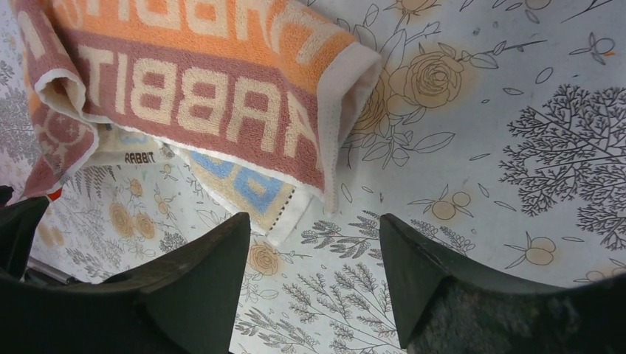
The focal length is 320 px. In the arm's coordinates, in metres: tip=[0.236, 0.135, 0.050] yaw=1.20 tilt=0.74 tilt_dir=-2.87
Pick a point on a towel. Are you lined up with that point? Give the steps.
Towel: at (235, 77)
Where the gripper would land if lowered straight down: (355, 188)
Error right in the picture ≈ -0.079 m
Error up in the picture ≈ 0.063 m
Picture right, in the arm's axes = (cos(yaw), sin(yaw)) = (cos(1.20), sin(1.20)) = (0.362, 0.932)
Picture up, in the arm's axes = (-sin(yaw), cos(yaw)) = (-0.932, 0.362)
Move = error right × picture right + error up × picture up = -0.079 × (0.362, 0.932) + 0.063 × (-0.932, 0.362) = (-0.087, -0.051) m
Target = tip + move = (0.236, 0.135) + (-0.087, -0.051) = (0.149, 0.084) m
Distance to move = √((-0.087)² + (-0.051)²) = 0.101 m
Lined up (within 0.02 m)? 0.101 ≥ 0.02, so no
